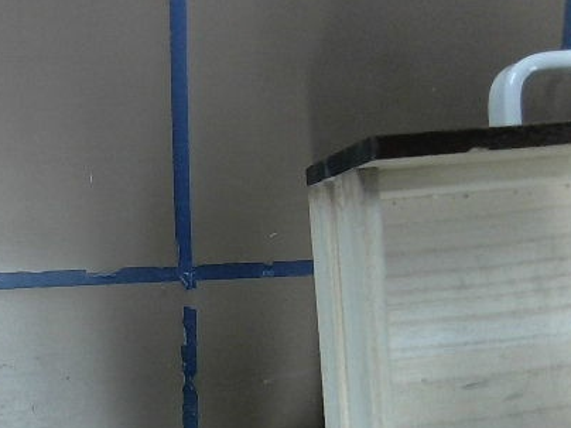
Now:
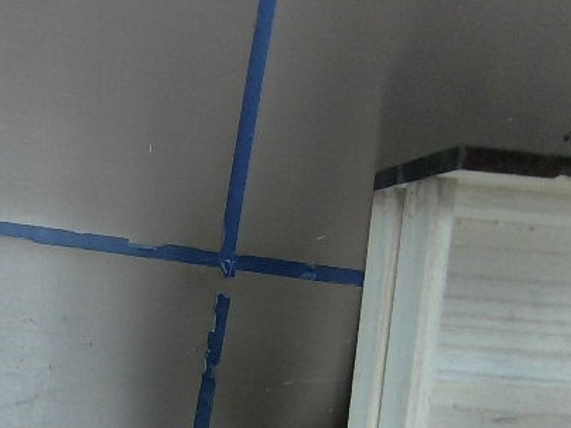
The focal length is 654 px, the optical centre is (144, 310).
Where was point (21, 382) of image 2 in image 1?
[7, 427]
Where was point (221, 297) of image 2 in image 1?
[186, 309]
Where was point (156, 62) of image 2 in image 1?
[80, 94]
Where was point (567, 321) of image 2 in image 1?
[516, 279]
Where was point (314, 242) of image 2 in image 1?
[267, 240]
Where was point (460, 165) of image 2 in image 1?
[374, 156]
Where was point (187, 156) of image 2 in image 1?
[127, 179]
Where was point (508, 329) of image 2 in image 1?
[461, 297]
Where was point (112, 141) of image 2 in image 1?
[52, 178]
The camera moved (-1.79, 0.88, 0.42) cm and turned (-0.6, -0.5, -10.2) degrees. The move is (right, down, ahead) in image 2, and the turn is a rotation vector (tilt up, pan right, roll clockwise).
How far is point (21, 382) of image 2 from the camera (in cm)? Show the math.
Match in image 1: (7, 427)
Lens distortion: small
Without the rotation = (7, 427) rotated by (0.6, 0.5, 10.2) degrees = (-5, 394)
Disparity in x = -5 − 21 = -26 px
Pixels from centre = -5 − 144 = -149 px
Depth = (focal length × move right − pixels from centre × move ahead) ÷ disparity = (654 × (-1.79) − (-149) × 0.42) ÷ (-26) = (-1170.66 − (-62.58)) ÷ (-26) = -1108.08 ÷ (-26) = 42.6 cm
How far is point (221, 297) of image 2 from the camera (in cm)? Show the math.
Match in image 1: (186, 309)
Lens distortion: small
Without the rotation = (186, 309) rotated by (0.6, 0.5, 10.2) degrees = (192, 310)
Disparity in x = 192 − 221 = -29 px
Pixels from centre = 192 − 144 = 48 px
Depth = (focal length × move right − pixels from centre × move ahead) ÷ disparity = (654 × (-1.79) − 48 × 0.42) ÷ (-29) = (-1170.66 − 20.16) ÷ (-29) = -1190.82 ÷ (-29) = 41.1 cm
